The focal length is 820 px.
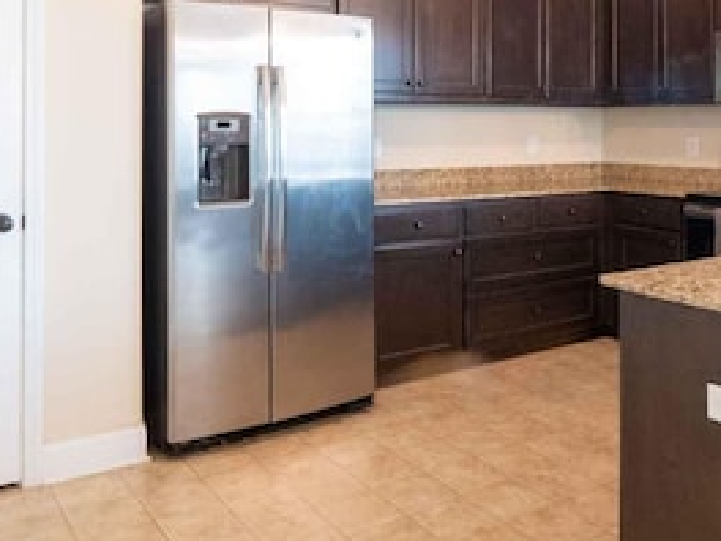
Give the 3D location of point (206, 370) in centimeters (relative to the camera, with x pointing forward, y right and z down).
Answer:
(348, -59, 37)

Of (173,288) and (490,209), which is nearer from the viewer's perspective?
(173,288)

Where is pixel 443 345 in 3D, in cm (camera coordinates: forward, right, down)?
(441, 45, 37)

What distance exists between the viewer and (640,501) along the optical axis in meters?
2.01

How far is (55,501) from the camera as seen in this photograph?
3.15m

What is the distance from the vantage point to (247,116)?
3.38 metres

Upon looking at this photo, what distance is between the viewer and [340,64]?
3.54m

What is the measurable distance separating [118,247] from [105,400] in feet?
1.88

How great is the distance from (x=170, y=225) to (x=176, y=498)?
98 cm

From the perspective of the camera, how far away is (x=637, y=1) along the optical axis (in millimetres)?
4688

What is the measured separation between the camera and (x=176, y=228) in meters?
3.33

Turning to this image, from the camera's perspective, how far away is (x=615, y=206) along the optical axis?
488 centimetres

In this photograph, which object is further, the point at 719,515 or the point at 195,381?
the point at 195,381

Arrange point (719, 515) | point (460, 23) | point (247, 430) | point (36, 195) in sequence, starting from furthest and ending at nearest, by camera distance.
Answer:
point (460, 23) → point (247, 430) → point (36, 195) → point (719, 515)

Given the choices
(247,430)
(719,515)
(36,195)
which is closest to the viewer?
(719,515)

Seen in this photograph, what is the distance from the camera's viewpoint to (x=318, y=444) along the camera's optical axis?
141 inches

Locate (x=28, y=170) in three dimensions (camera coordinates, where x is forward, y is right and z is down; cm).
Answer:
(308, -117, -38)

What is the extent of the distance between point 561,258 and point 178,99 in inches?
98.7

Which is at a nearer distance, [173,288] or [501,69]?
[173,288]

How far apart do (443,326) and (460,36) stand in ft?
5.18

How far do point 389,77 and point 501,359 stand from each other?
167 cm

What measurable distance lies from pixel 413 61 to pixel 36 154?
1.99 meters

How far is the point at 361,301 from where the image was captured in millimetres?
3807
